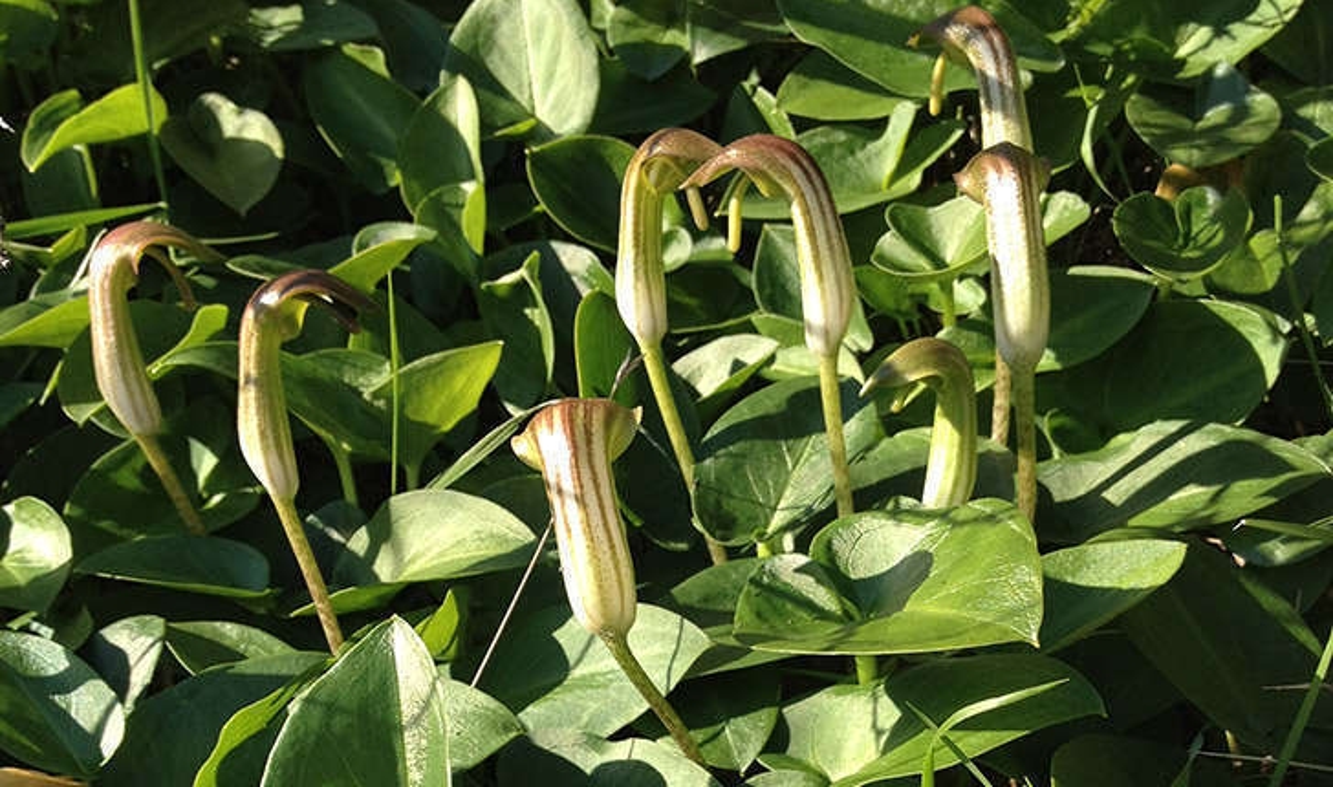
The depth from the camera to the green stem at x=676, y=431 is 52.4cm.
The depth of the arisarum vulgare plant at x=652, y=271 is 49.9cm.
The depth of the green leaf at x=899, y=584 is 47.1cm.
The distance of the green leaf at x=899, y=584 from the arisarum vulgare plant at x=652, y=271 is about 8.2cm.
